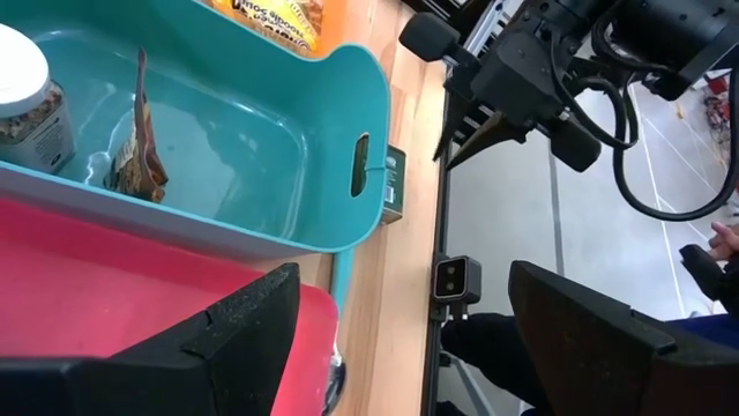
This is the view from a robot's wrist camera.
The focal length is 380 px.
1. How far do the fingertips need to slide left or right to match up with the brown packet located at 136,178? Reply in plain English.
It comes to 16.9 centimeters to the left.
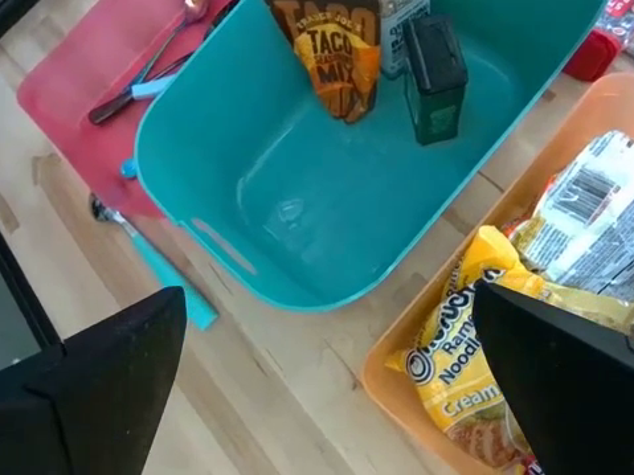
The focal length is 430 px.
2. How far do the fingertips need to slide left or right to match up with the shallow orange plastic tray located at 626,105? Reply in plain English.
It comes to 19.6 centimeters to the right.
